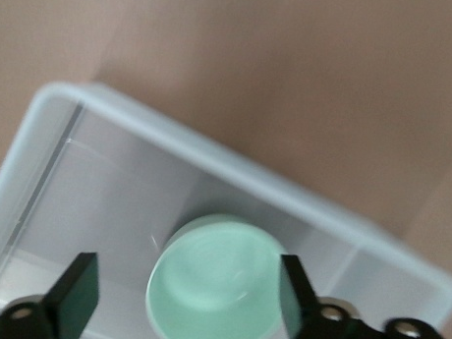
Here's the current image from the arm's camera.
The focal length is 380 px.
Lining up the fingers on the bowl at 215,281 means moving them 1.2 cm to the right and 8.9 cm down.
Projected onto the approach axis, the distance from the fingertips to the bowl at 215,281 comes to 15.7 cm.
